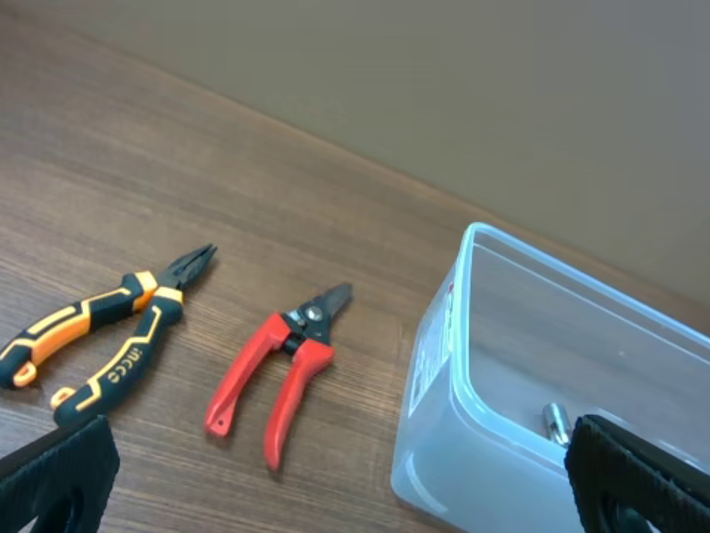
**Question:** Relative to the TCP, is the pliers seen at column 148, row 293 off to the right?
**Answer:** no

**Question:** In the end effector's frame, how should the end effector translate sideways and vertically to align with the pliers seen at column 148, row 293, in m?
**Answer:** left: 0.119 meters, then down: 0.069 meters

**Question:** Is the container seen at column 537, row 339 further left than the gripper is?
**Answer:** no

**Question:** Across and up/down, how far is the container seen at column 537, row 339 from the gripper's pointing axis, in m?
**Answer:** right: 0.147 meters, then down: 0.139 meters

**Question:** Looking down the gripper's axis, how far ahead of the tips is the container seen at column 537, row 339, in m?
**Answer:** 0.235 meters

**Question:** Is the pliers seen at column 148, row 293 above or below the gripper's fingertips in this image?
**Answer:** above

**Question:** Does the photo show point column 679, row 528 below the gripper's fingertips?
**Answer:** yes

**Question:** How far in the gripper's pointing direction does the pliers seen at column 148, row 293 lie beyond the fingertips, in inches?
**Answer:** 7.2 inches

